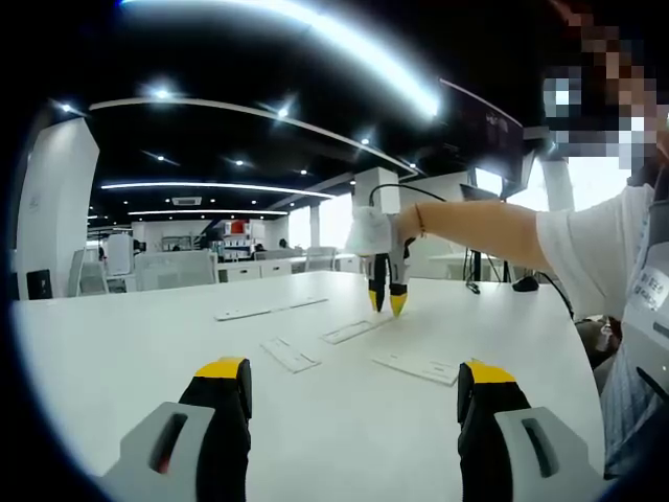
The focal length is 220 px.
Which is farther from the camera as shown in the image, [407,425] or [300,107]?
[300,107]

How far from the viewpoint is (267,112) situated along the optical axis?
7.071ft

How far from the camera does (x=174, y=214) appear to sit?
499.3cm

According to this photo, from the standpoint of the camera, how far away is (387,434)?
0.125 meters

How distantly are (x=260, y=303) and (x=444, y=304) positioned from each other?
1.558 ft

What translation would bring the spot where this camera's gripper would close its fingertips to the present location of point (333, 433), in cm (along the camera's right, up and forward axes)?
(-0.9, -8.3, 0.5)

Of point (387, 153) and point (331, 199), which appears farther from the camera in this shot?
point (331, 199)

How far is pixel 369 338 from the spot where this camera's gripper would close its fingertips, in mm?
215

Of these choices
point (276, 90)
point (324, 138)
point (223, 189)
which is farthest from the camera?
point (223, 189)

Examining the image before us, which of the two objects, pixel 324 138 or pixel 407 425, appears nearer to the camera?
pixel 407 425

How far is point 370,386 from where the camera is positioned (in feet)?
0.646

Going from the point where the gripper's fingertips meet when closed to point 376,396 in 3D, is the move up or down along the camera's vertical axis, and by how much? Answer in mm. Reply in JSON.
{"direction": "down", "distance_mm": 80}

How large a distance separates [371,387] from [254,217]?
6351mm

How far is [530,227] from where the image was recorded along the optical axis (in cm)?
23.1

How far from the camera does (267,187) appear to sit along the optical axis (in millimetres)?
4930

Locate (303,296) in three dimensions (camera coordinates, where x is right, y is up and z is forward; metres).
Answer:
(-0.138, -0.115, 0.652)

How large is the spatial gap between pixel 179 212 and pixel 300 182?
152.04 inches

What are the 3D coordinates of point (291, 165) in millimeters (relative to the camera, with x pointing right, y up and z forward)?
(-1239, 1962, 4292)

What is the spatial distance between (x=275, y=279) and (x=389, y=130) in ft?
10.281

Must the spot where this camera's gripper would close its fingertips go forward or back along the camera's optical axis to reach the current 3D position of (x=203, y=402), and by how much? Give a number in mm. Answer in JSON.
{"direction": "back", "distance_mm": 67}

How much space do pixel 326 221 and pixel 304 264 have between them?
3274 millimetres

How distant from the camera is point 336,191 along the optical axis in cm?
582.8

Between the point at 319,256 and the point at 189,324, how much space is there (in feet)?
7.686

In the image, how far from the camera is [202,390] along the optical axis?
0.209 feet

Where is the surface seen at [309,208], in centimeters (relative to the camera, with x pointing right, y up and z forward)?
(-109.0, 136.7, 593.3)

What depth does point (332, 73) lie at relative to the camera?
1.840 meters

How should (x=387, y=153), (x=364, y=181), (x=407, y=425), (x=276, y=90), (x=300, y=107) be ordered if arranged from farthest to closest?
(x=364, y=181), (x=387, y=153), (x=300, y=107), (x=276, y=90), (x=407, y=425)
